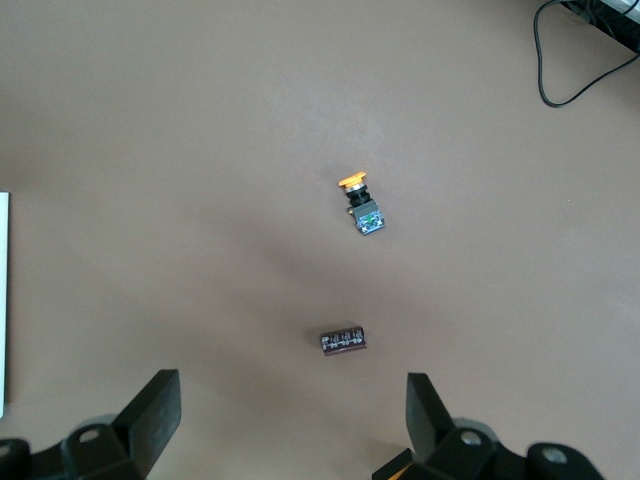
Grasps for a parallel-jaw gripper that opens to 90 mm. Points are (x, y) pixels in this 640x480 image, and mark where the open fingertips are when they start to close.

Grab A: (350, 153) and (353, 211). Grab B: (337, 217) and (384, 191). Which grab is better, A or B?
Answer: B

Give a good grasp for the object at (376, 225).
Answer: [[341, 212], [379, 195]]

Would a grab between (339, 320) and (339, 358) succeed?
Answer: Yes

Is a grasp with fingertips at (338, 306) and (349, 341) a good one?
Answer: No

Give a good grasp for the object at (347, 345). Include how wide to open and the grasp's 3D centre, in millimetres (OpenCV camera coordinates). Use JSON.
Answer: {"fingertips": [[339, 323], [347, 353]], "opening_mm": 48, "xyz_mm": [30, 141, 560]}

